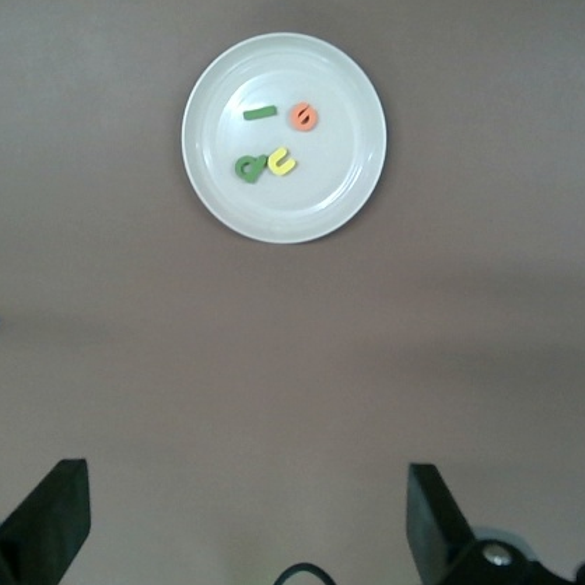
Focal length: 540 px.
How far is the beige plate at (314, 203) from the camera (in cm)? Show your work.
Physical span ≈ 20.0 cm
Opposite edges: (210, 212), (358, 64)
Span in pixels = sqrt((358 - 210)^2 + (212 - 64)^2) = 209 px
Distance = focal length * physical span / span in pixels = 540 * 20.0 / 209 = 51.7 cm
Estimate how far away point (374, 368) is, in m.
0.598
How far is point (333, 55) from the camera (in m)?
0.507
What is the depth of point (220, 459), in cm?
63.7
